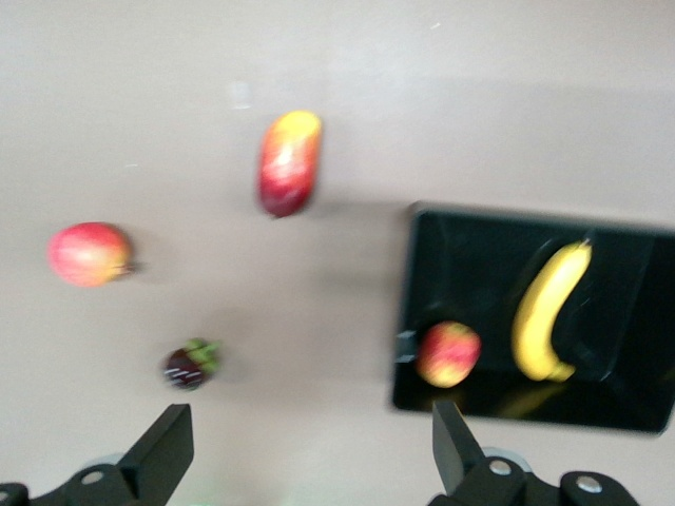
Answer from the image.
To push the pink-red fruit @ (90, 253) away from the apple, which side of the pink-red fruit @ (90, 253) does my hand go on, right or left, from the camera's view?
Right

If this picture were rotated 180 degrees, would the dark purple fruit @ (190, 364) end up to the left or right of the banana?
Right

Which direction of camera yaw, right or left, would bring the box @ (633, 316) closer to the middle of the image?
Right

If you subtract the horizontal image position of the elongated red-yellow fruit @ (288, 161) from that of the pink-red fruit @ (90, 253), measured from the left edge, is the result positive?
No

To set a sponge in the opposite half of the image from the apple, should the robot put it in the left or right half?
Left

